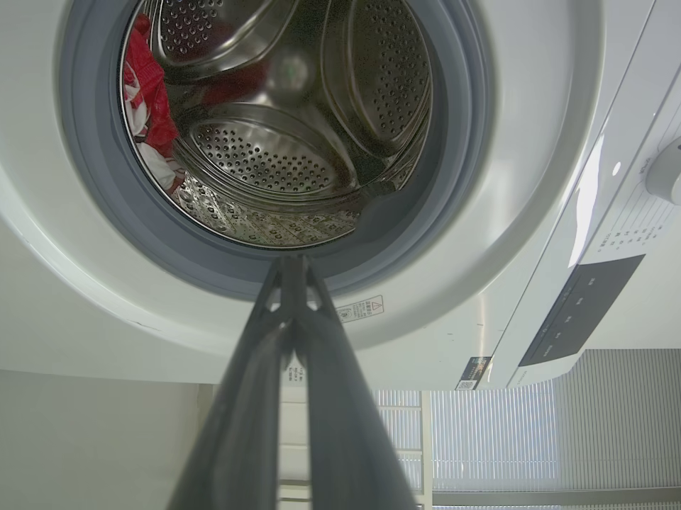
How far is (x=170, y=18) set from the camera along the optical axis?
54.4cm

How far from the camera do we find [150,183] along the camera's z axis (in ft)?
1.220

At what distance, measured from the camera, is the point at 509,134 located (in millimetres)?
287

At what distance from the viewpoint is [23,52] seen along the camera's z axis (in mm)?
226

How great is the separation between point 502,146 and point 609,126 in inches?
2.93

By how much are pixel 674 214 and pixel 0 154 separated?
2.026 ft

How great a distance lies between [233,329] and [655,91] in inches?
17.02

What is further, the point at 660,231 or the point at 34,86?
the point at 660,231

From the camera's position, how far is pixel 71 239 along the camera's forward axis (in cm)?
32.0

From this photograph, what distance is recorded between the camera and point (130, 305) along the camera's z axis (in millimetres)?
368

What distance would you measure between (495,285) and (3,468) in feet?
2.628

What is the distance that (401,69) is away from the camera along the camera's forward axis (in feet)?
1.935

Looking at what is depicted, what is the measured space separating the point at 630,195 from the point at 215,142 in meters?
0.637

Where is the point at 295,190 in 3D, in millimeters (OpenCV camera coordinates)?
(-98, -143, 754)

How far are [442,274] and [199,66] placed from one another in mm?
549

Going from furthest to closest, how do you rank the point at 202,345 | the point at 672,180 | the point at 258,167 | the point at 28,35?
the point at 258,167, the point at 202,345, the point at 672,180, the point at 28,35

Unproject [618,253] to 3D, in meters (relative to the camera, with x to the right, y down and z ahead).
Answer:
(0.268, -0.002, 0.360)

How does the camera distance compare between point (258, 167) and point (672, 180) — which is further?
point (258, 167)

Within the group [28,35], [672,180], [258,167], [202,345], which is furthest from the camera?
[258,167]

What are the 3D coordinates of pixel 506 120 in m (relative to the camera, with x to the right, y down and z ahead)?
(0.129, -0.105, 0.281)

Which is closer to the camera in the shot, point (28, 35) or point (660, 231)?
point (28, 35)

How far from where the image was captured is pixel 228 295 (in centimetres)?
37.0

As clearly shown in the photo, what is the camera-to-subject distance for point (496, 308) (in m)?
0.377
